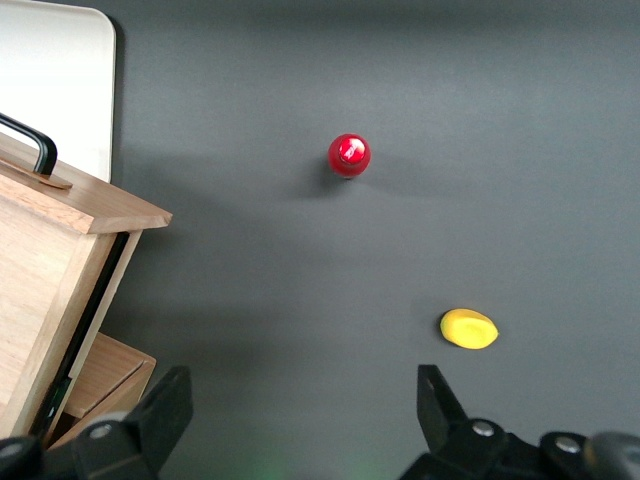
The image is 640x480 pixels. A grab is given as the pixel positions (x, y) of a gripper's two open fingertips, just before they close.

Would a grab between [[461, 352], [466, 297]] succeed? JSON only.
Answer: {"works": true}

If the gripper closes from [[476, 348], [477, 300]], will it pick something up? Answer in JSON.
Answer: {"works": true}

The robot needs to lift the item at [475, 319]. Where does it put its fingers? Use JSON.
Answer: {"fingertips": [[460, 350], [467, 298]]}

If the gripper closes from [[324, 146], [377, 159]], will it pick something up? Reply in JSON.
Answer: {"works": true}

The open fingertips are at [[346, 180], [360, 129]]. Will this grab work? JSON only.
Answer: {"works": true}

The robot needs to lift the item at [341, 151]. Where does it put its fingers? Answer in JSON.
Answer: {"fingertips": [[328, 136], [370, 172]]}

